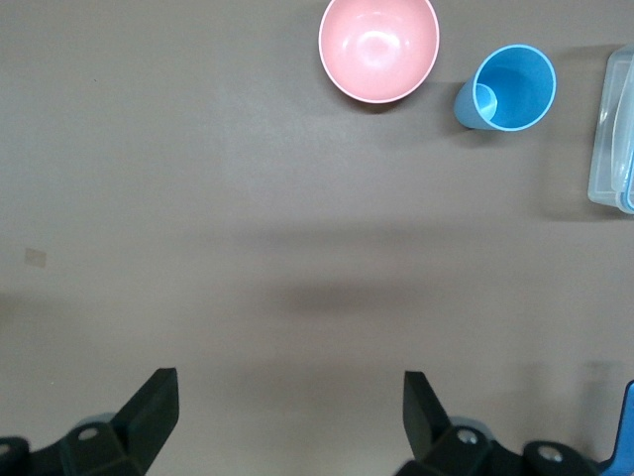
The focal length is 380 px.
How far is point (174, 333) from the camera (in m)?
0.551
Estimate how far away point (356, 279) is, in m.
0.529
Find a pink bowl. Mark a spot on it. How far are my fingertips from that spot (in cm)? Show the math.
Where the fingertips would meet: pixel (294, 379), depth ≈ 16.4 cm
Pink bowl: pixel (377, 44), depth ≈ 46.2 cm
Forward = object depth - fingertip depth = 46.2 - 16.4 = 29.8 cm
Right of the fingertips ≈ 8.2 cm
Down from the fingertips ≈ -29.7 cm
Total distance = sqrt(forward^2 + right^2 + down^2) = sqrt(29.8^2 + 8.2^2 + (-29.7)^2) = 42.9 cm
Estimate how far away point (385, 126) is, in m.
0.493
